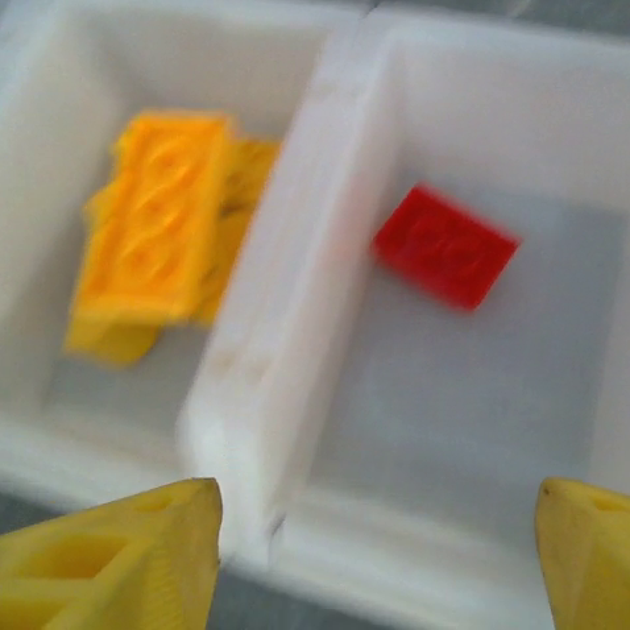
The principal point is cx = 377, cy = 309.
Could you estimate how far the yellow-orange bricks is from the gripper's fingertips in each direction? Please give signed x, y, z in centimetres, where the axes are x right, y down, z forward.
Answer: (-6.3, -6.1, 5.6)
